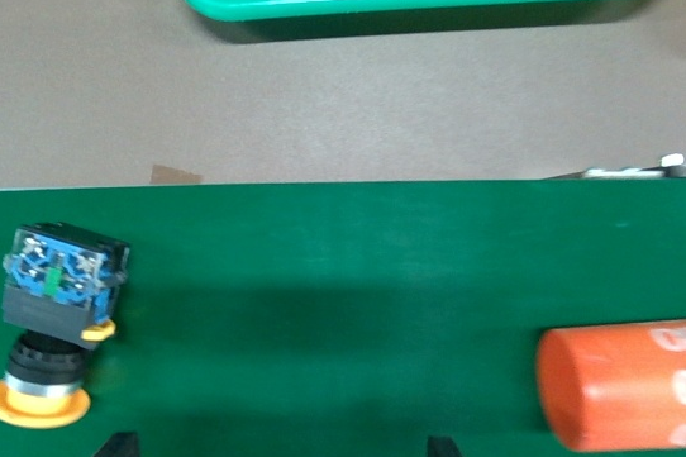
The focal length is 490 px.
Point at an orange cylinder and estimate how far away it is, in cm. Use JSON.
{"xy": [633, 389], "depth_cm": 17.5}
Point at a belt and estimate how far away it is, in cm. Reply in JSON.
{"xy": [317, 357], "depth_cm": 21.1}
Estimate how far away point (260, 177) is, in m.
0.272
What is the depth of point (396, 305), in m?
0.206
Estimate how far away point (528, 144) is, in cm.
26.1
